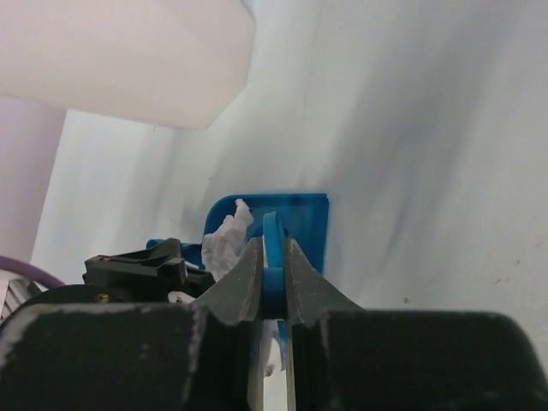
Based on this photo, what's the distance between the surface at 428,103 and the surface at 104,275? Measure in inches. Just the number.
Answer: 9.8
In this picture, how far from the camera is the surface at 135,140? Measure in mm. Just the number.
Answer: 431
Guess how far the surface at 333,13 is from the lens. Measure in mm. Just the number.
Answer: 282
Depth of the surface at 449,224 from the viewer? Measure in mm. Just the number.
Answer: 218
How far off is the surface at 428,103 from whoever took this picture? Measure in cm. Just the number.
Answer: 23.2
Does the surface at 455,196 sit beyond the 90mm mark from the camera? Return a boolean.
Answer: True
